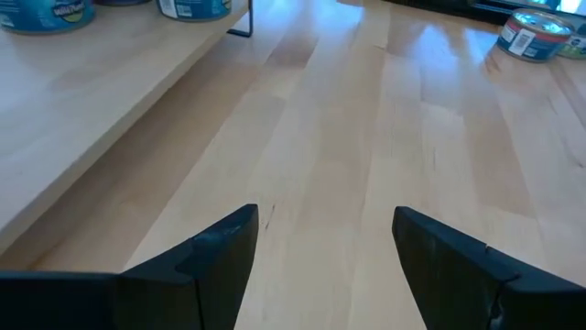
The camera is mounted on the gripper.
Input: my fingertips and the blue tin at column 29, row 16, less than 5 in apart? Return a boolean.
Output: False
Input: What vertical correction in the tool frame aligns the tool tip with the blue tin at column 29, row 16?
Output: 3.5 in up
